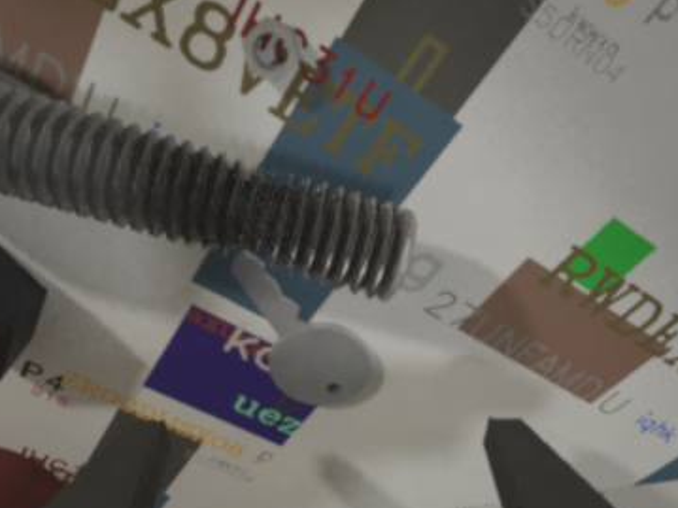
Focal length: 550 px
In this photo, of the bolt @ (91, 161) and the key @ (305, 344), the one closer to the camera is the bolt.
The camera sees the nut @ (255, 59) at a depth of 10.8cm.
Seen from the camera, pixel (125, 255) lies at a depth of 13.5cm.
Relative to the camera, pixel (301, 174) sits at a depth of 12.3cm.
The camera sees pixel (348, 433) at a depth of 16.6cm.
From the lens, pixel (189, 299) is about 14.1cm away.
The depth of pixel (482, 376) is 15.2cm.
